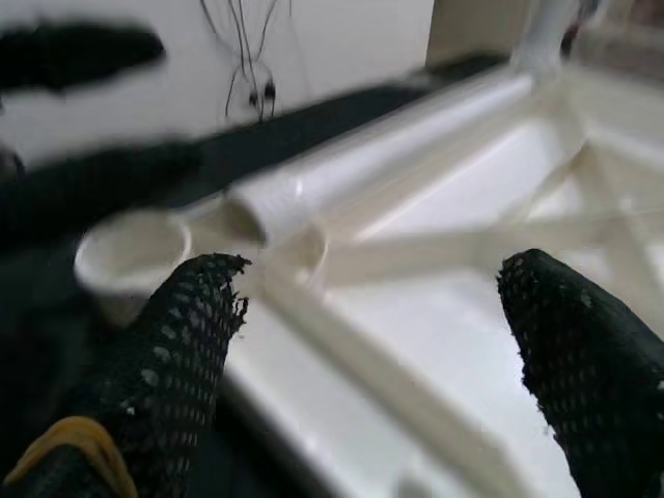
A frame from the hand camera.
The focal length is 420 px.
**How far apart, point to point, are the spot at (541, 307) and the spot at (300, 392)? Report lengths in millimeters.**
roughly 131mm

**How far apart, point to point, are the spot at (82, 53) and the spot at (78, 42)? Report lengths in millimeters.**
roughly 4mm

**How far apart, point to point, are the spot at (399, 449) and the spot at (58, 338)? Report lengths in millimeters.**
roughly 189mm

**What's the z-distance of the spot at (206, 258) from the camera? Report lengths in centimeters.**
Around 9.4cm.

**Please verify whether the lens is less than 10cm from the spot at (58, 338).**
no

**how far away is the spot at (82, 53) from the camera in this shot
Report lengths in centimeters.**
Looks like 16.0cm.

